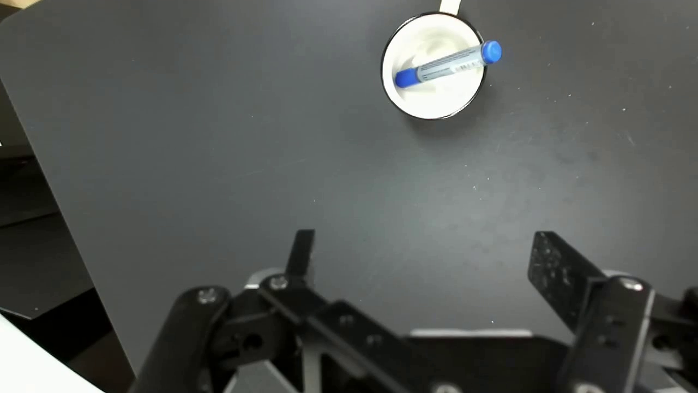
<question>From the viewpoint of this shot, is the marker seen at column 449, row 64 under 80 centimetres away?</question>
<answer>Yes</answer>
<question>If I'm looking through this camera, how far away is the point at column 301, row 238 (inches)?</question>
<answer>Looks like 5.7 inches.</answer>
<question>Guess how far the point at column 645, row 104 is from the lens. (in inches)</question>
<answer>Roughly 16.4 inches from the viewpoint.</answer>
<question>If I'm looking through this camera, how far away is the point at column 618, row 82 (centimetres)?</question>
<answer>Roughly 41.6 centimetres from the viewpoint.</answer>
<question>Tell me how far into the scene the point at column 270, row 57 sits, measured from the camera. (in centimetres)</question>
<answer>It's about 47.4 centimetres away.</answer>
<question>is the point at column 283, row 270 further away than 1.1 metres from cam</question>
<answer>No</answer>
